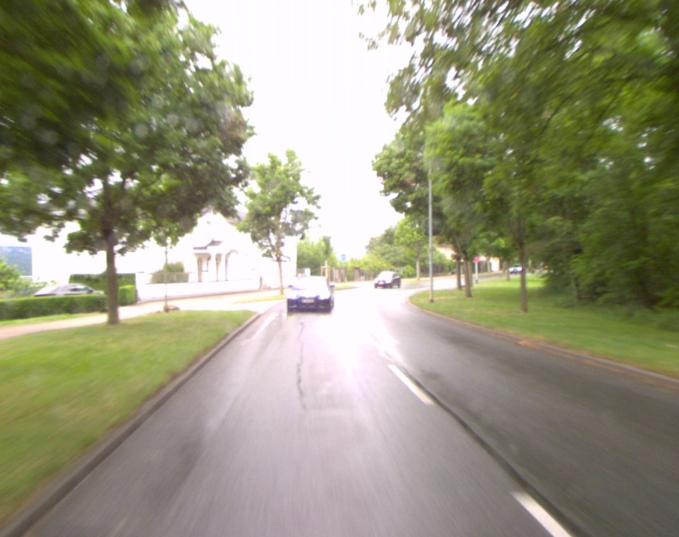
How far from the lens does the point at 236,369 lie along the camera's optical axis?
9.88m

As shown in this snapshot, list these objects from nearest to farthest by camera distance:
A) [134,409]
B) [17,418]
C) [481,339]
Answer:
[17,418]
[134,409]
[481,339]

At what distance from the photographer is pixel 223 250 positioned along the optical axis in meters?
45.8

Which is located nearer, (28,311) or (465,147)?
(465,147)

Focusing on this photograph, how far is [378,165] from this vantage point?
29871mm

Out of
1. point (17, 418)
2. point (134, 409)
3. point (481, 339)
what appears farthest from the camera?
point (481, 339)

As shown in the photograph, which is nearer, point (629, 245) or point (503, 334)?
point (503, 334)

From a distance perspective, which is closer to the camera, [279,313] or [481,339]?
[481,339]

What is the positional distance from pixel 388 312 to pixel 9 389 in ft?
58.4

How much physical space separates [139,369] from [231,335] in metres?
5.39

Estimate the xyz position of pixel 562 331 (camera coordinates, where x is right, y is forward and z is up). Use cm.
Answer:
(529, 1406, -152)

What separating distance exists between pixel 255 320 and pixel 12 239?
7643mm

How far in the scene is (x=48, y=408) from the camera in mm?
6002

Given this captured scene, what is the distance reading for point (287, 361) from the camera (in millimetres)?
10661

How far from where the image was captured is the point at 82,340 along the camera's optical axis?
12.5m

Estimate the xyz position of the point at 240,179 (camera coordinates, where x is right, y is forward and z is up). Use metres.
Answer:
(-2.70, 15.10, 2.37)

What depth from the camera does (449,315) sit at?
67.6 feet

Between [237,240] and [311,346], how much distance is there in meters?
36.0

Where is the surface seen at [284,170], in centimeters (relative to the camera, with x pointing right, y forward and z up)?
(-361, 3543, 606)

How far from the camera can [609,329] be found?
1507 centimetres

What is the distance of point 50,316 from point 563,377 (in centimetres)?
2224

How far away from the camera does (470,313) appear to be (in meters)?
21.2

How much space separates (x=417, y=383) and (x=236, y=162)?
8.96 m
